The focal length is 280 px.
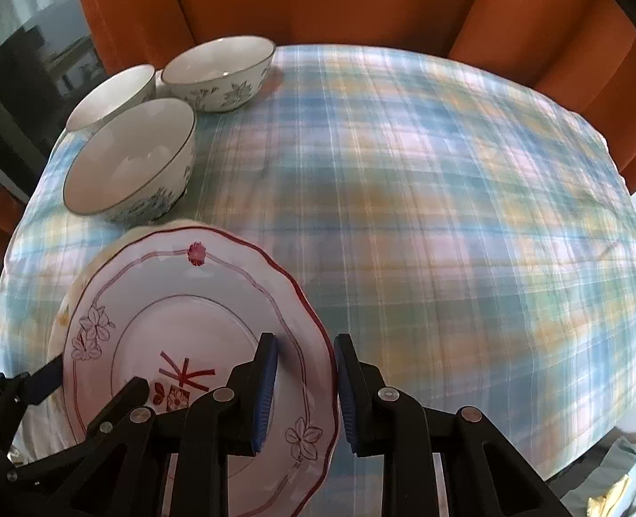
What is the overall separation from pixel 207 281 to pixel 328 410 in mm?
90

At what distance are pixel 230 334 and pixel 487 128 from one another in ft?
1.257

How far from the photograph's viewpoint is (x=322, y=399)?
10.0 cm

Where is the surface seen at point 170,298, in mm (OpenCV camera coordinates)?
(-84, 22, 140)

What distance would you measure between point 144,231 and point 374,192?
181mm

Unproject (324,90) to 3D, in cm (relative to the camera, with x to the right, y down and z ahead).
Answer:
(1.0, -20.6, 29.4)

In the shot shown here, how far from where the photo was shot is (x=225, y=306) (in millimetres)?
137

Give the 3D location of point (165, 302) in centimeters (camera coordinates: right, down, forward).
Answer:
(-8.7, 2.5, 14.0)

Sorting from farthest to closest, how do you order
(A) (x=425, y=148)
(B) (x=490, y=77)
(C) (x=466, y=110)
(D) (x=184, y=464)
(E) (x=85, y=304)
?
(B) (x=490, y=77) → (C) (x=466, y=110) → (A) (x=425, y=148) → (E) (x=85, y=304) → (D) (x=184, y=464)

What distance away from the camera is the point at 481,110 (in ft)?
1.013

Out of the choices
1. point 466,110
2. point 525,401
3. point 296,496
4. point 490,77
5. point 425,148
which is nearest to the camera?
point 296,496

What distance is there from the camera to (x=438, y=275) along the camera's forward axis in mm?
203

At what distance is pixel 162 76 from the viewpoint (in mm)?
208

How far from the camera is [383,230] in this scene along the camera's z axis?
216mm

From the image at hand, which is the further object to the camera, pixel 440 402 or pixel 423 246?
pixel 423 246

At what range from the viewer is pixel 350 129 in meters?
0.264

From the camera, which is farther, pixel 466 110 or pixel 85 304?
pixel 466 110

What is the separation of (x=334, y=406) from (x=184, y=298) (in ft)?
0.325

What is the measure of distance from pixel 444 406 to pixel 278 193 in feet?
0.697

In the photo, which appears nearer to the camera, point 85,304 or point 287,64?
point 85,304

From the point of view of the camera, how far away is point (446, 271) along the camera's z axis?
205 millimetres

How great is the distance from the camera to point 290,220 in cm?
21.6

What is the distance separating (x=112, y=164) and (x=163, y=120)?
64 mm
